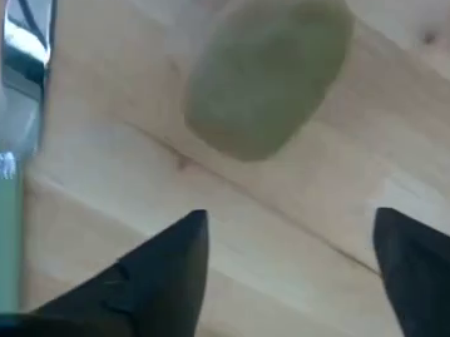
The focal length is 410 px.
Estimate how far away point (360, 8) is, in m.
0.166
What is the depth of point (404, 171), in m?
0.188
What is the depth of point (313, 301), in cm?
20.9
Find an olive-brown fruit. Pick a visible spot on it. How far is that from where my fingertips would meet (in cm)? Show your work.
Where the fingertips would meet: at (302, 232), depth: about 10.9 cm
Olive-brown fruit: at (267, 64), depth: about 15.2 cm
Ahead = object depth - fingertip depth = 15.2 - 10.9 = 4.3 cm
Right of the fingertips: about -0.9 cm
Down from the fingertips: about -5.5 cm
Straight-line distance = sqrt(ahead^2 + right^2 + down^2) = sqrt(4.3^2 + (-0.9)^2 + (-5.5)^2) = 7.0 cm
